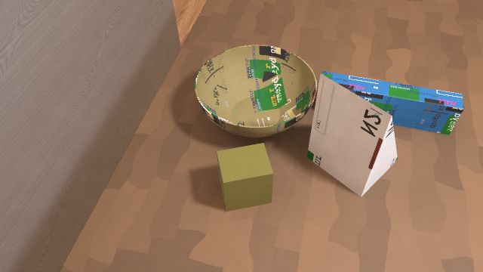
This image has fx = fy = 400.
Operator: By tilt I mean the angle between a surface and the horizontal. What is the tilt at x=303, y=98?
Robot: Approximately 52 deg.
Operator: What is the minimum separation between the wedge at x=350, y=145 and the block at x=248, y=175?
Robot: Approximately 5.2 centimetres.
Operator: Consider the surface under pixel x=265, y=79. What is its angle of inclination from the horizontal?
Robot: Approximately 43 deg.
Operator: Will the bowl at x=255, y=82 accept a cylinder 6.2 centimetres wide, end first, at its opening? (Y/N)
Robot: Y.
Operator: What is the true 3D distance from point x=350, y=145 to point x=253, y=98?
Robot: Approximately 16.1 centimetres.
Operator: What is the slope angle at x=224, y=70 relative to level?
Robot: Approximately 59 deg.
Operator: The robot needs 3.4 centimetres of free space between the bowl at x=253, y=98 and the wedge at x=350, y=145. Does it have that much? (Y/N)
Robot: N.
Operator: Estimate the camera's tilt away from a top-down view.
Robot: Approximately 40 deg.
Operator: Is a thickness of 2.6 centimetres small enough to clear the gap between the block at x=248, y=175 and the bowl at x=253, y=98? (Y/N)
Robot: N.
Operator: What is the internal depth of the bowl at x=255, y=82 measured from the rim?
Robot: Approximately 5.0 centimetres.
